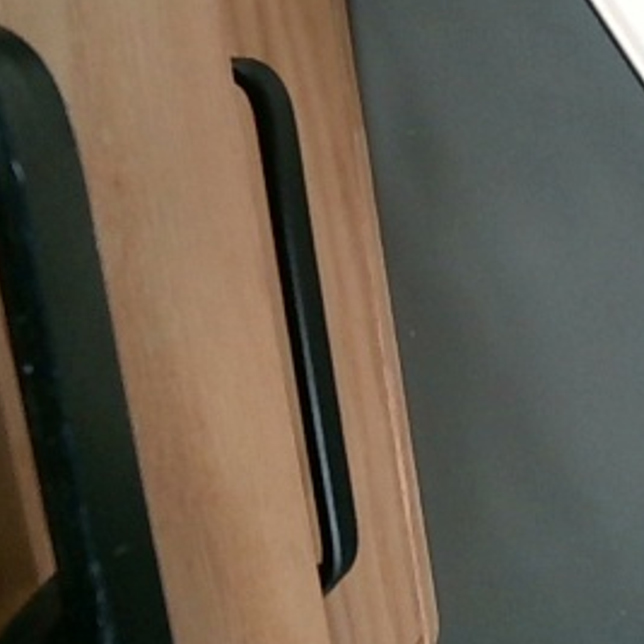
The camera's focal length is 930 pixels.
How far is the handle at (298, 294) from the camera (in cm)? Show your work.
True size: about 15.7 cm
Edges: (259, 62), (345, 573)
Size in pixels = sqrt((345 - 259)^2 + (573 - 62)^2) = 518 px
Distance from the camera = focal length * true size / size in pixels = 930 * 15.7 / 518 = 28.2 cm
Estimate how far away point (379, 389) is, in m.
0.397
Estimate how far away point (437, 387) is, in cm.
41.3
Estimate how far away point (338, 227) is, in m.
0.370
